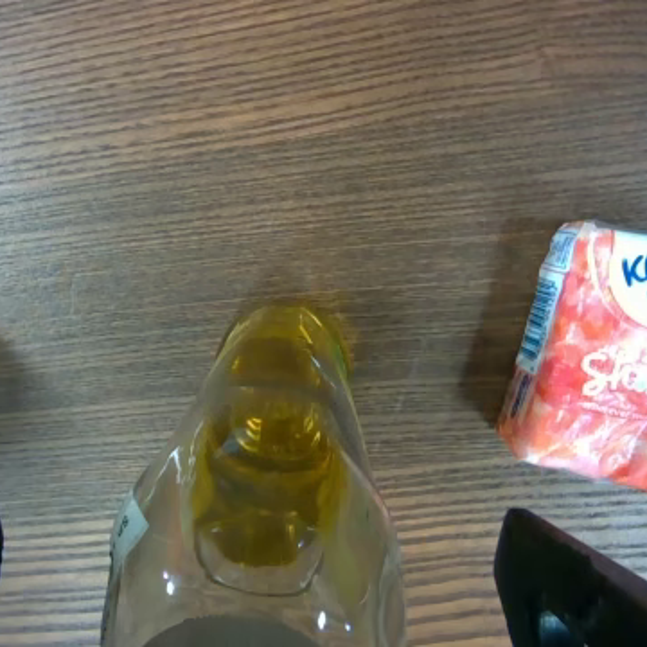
distance from fingertips to the pink tissue pack at (642,360) (centimetres) = 13.5
